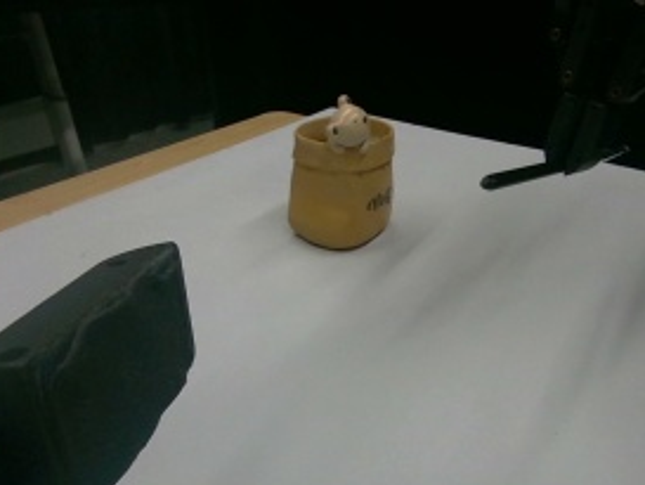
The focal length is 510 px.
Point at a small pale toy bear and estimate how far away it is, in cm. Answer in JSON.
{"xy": [348, 131], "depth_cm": 33.1}
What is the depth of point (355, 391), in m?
0.27
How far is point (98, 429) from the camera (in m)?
0.07
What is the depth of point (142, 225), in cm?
40.1
